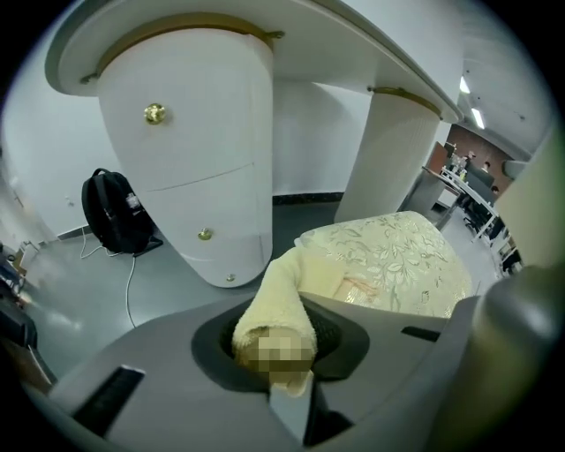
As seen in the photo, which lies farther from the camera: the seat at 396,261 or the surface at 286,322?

The seat at 396,261

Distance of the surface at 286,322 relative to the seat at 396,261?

~18.7 cm

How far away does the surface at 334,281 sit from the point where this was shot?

~13.5 cm

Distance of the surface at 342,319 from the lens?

~6.3 cm

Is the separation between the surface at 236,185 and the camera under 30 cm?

Yes

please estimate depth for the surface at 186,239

~26.9 cm

